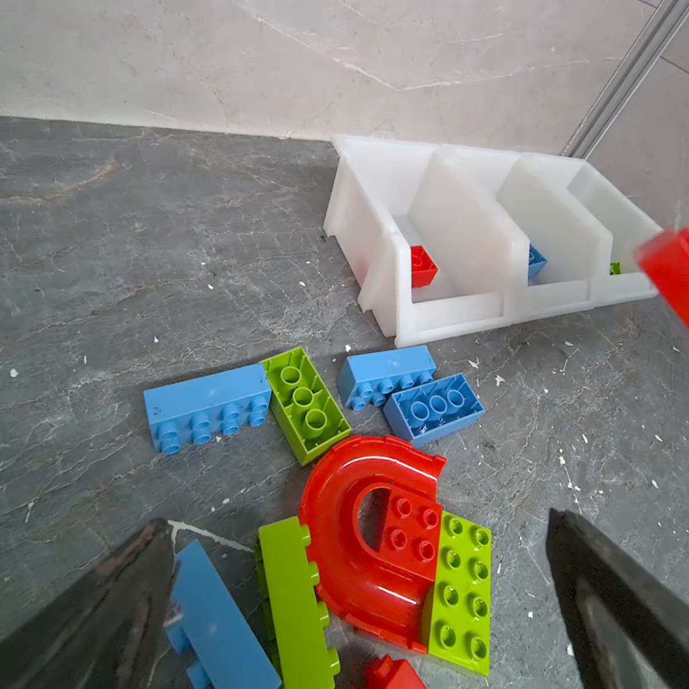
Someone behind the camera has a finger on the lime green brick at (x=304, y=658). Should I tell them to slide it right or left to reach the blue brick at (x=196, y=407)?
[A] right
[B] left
B
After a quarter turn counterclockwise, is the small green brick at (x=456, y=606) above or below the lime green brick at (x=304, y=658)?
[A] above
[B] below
A
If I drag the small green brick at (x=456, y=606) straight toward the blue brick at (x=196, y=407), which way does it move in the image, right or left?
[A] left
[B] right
A
